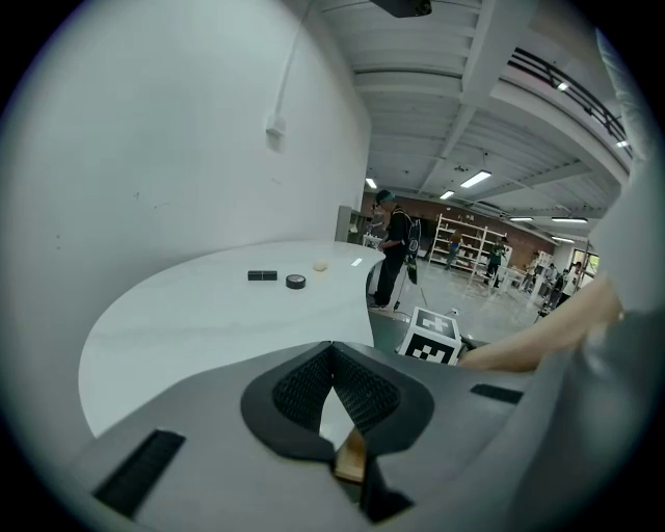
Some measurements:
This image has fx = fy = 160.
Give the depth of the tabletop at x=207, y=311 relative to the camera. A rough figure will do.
Around 0.2 metres
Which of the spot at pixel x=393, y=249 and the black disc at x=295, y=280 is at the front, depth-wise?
The black disc at x=295, y=280
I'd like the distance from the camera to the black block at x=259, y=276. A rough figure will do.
Around 0.4 metres
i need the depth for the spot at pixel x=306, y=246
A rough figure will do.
Around 0.8 metres
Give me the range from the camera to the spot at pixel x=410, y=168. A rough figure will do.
Around 3.3 metres
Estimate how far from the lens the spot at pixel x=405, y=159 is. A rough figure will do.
Around 3.0 metres
